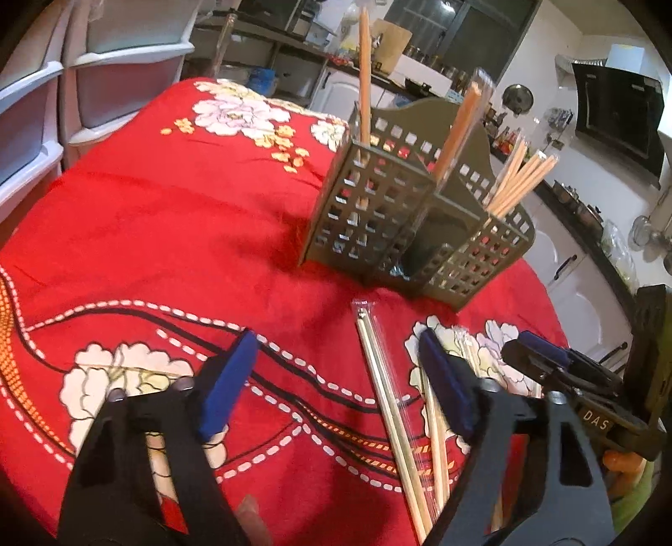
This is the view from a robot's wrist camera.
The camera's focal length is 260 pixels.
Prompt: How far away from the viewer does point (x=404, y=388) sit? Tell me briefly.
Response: 6.2 inches, roughly.

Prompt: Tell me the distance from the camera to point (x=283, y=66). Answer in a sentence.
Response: It's 52.5 inches away.

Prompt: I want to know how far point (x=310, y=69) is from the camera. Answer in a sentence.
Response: I'd estimate 52.4 inches.

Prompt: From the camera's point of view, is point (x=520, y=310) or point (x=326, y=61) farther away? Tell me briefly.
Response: point (x=326, y=61)

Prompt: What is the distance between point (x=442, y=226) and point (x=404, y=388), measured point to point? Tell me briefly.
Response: Straight line: 4.7 inches.

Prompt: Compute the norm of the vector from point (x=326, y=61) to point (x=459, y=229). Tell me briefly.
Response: Estimated: 67.2 inches.

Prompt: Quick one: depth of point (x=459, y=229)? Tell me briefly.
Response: 7.1 inches.

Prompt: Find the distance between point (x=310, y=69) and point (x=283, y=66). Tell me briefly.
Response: Around 7.6 inches, point to point.

